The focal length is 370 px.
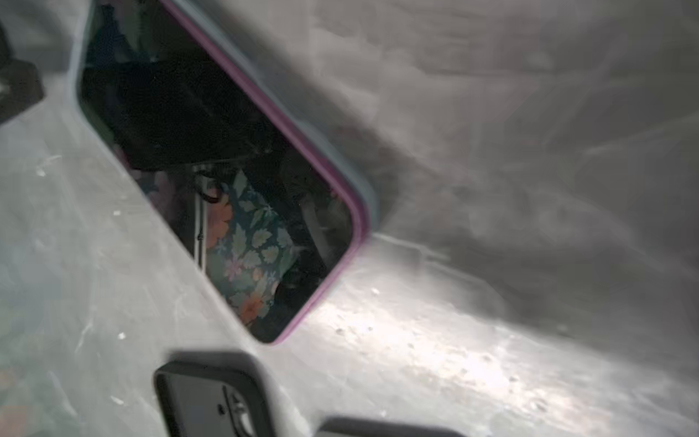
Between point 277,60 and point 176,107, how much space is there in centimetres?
4.7

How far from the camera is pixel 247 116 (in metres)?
0.14

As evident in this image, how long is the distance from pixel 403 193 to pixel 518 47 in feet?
0.16

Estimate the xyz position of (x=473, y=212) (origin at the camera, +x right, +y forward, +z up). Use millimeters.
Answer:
(38, 121, 1)

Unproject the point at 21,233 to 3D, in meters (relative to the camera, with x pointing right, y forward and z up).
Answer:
(-0.230, 0.237, -0.010)

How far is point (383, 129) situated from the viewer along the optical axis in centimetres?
12.7

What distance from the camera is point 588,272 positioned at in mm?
112

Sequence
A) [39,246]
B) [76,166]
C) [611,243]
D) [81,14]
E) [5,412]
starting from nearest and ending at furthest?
[611,243]
[81,14]
[76,166]
[39,246]
[5,412]

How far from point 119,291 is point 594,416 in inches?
8.96

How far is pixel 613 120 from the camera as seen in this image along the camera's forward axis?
0.342 ft

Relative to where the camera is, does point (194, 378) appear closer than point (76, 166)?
Yes

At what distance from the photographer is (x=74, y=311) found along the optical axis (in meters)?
0.23

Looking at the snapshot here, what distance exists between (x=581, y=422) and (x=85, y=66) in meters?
0.23

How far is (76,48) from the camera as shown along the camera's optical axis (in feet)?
0.59

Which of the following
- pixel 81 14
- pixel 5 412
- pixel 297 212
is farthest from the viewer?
pixel 5 412

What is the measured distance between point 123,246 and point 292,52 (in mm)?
139

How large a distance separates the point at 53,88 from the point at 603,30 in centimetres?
24.3

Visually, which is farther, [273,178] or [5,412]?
[5,412]

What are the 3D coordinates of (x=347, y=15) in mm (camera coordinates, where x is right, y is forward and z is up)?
(-2, 126, 61)

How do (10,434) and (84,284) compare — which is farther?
(10,434)

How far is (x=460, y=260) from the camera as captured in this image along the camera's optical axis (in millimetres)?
125

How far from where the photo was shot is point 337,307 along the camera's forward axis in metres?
0.15

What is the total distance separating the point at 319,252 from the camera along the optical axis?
0.440 ft
